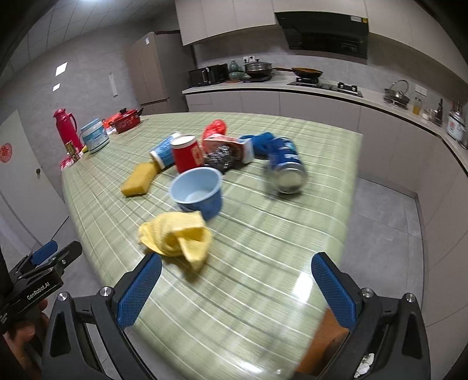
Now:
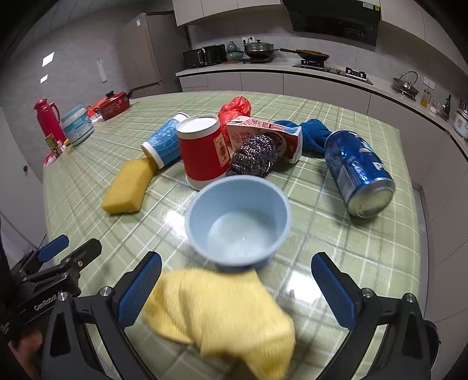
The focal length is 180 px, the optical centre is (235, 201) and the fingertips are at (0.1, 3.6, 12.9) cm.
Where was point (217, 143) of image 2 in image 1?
[193, 151]
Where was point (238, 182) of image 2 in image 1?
[199, 171]
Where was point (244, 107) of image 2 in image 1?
[219, 127]
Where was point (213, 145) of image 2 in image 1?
[191, 152]
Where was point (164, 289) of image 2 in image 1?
[153, 223]
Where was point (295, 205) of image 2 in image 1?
[239, 187]
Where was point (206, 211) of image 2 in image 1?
[182, 188]
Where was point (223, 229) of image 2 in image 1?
[191, 198]
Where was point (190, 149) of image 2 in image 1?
[178, 155]
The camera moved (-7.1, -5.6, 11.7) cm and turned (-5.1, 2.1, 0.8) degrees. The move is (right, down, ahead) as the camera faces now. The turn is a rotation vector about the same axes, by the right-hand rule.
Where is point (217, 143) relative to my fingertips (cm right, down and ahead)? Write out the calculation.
In image 1: (193, 151)
Lens distortion: too large to triangulate
Estimated depth ≈ 19.1 cm
Right of the camera ≈ -2.1 cm
Down from the camera ≈ -6.4 cm
Offset = (right, down, depth) - fingertips = (-2.1, -6.4, 19.1) - (0.1, 3.6, 12.9) = (-2.2, -10.0, 6.2) cm
Would the fingertips close on that exact spot? no
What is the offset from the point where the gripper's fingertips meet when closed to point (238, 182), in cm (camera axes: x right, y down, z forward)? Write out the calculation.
In image 1: (199, 171)
Lens distortion: small
Corrected for the turn = (199, 171) rotated by (5.1, -2.1, -0.8) degrees = (191, 154)
Disparity in x = 191 - 238 = -47 px
Pixels from centre = 191 - 235 = -44 px
Depth = (focal length · move right - pixels from centre · move ahead) / disparity = (180 · (-7.1) - (-44) · 11.7) / (-47) = (-1278 - (-514.8)) / (-47) = -763.2 / (-47) = 16.2 cm
Right of the camera = (x - centre x) · depth / focal length = (238 - 235) · 16.2 / 180 = 0.3 cm
Down from the camera = (y - centre y) · depth / focal length = (182 - 201) · 16.2 / 180 = -1.7 cm
Offset = (right, down, depth) - fingertips = (0.3, -1.7, 16.2) - (0.1, 3.6, 12.9) = (0.2, -5.3, 3.3) cm
Would the fingertips close on that exact spot? no
